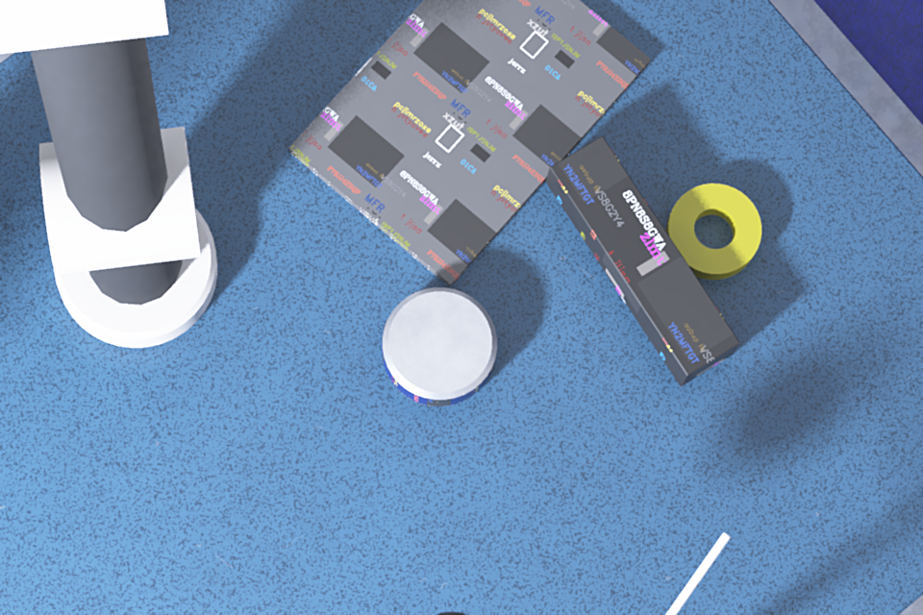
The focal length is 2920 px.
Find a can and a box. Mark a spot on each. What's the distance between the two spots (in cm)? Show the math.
Can: pixel (438, 347), depth: about 215.7 cm
Box: pixel (641, 261), depth: about 217.3 cm
Difference across the image: about 16.3 cm
Depth difference = 217.3 - 215.7 = 1.6 cm
Straight-line distance = sqrt(difference across the image^2 + depth difference^2) = sqrt(16.3^2 + 1.6^2) = 16.4 cm
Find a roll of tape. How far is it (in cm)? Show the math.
Pixel: (723, 208)
Edge pixels: (690, 189), (743, 267)
Apparent size = sqrt((743 - 690)^2 + (267 - 189)^2) = 94 px
Actual size: about 7.2 cm
Depth = focal length * actual size / apparent size = 2920 * 7.2 / 94 = 223.7 cm
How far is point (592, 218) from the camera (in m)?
2.179
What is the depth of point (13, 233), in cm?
219.7
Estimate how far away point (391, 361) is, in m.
2.153
